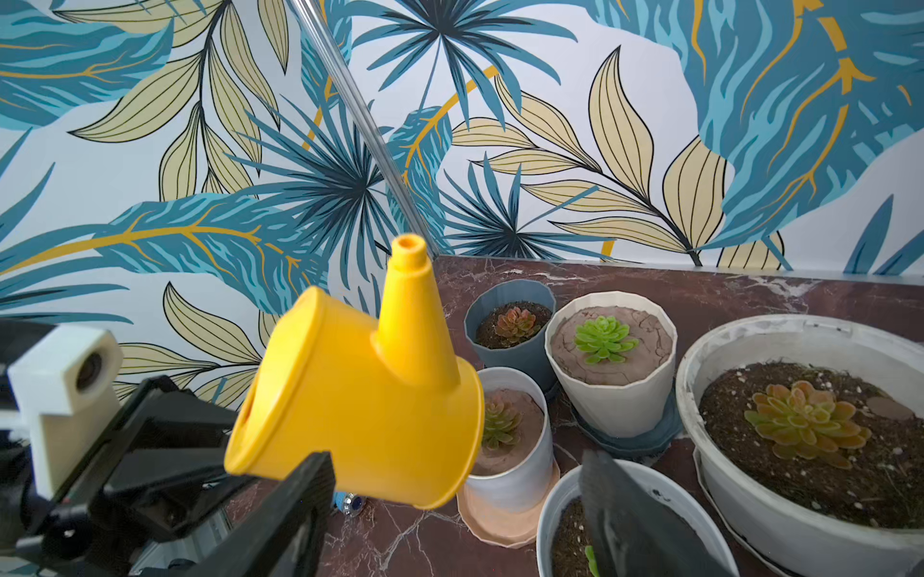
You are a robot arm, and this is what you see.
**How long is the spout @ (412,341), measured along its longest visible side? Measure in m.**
0.066

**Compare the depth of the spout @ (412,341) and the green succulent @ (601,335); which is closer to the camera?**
spout

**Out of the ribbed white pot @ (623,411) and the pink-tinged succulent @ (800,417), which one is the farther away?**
ribbed white pot

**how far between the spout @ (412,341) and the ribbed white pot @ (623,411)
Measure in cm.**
29.1

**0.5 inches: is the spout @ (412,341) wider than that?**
yes

